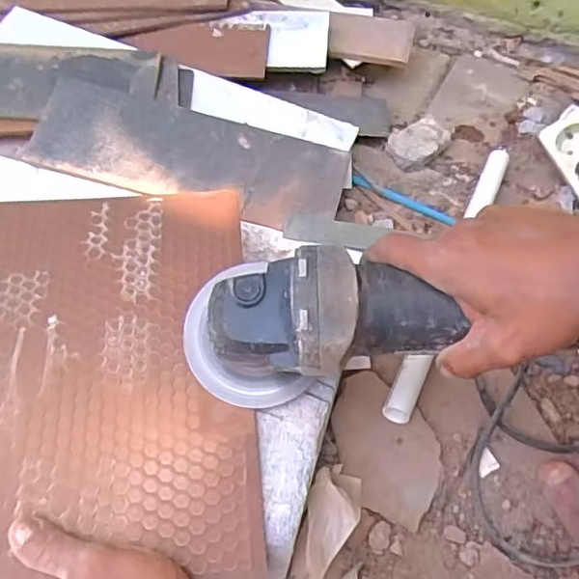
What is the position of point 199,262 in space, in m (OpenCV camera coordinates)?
(-0.068, -0.020, 0.459)

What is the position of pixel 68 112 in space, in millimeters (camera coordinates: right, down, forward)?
(-210, -169, 582)

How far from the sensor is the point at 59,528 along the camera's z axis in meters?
0.35

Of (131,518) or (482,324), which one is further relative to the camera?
(131,518)

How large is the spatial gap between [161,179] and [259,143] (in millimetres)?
98

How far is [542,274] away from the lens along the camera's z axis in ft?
0.99

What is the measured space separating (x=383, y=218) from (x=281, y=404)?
0.28 m

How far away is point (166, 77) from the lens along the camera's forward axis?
62.6 centimetres

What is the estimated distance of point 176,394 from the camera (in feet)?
1.33

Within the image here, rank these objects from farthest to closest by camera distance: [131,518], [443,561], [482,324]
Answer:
[443,561]
[131,518]
[482,324]

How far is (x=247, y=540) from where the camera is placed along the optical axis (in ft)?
1.18

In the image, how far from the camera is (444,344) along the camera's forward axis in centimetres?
34.4

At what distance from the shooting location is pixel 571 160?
63.1cm

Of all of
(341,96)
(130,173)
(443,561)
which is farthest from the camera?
(341,96)

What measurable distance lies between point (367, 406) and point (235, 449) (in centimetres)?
14.2

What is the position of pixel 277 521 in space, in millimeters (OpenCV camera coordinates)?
(-7, 142, 372)

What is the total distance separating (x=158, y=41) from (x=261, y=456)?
491 millimetres

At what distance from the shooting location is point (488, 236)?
1.065 ft

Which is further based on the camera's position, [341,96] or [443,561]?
[341,96]

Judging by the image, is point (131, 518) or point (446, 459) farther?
point (446, 459)

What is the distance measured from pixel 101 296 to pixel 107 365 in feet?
0.18

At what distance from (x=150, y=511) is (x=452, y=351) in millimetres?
202

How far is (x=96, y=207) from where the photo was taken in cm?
48.3
